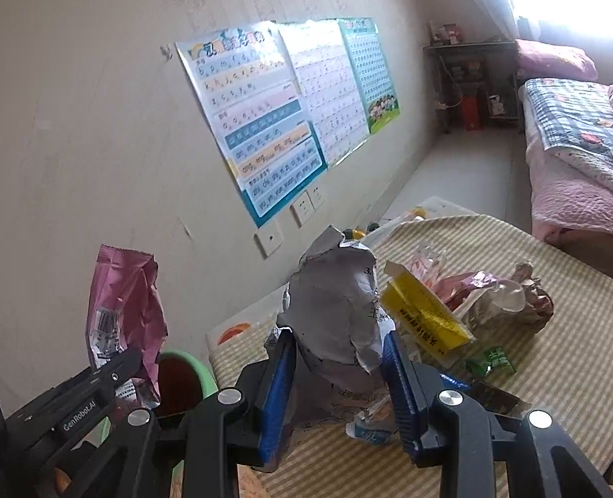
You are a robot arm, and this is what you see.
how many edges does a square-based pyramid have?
eight edges
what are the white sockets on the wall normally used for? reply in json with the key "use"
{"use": "plugging in electrical devices for power"}
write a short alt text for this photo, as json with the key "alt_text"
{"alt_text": "robot grippers handling crumpled wrappers beside a littered table in a bedroom"}
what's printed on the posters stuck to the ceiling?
they're on the wall, not the ceiling
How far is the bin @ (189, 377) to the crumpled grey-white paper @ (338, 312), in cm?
43.2 cm
